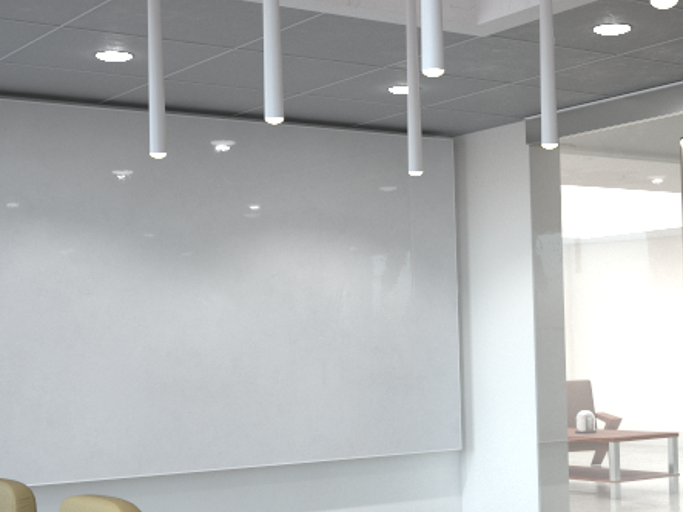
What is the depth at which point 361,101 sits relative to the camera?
9.55m

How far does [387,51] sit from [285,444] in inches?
128

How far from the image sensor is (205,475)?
387 inches

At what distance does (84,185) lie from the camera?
931cm

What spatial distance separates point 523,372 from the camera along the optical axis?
1036cm

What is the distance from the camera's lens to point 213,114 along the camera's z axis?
10.1 m

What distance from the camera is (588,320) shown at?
9.70 metres

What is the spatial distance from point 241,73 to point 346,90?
0.86 metres

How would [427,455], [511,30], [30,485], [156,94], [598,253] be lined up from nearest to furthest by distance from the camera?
[156,94] → [511,30] → [30,485] → [598,253] → [427,455]

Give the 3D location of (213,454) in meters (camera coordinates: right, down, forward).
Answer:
(-0.89, 1.39, 9.64)

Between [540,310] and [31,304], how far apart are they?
3630 mm

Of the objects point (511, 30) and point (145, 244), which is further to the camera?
point (145, 244)

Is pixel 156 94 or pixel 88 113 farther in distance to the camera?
pixel 88 113

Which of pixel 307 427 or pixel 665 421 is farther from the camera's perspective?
pixel 307 427

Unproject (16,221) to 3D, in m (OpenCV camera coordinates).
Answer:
(-2.05, -0.21, 9.05)

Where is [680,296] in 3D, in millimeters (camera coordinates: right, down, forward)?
(2252, 265, 8928)

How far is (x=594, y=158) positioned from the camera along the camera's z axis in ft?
31.8

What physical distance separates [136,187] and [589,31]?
3.46 meters

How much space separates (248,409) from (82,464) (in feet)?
4.14

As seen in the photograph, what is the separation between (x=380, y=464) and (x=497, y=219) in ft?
6.96

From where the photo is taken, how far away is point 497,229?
10.7 m

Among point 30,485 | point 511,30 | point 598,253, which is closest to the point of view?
point 511,30

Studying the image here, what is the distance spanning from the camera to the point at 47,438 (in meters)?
9.03
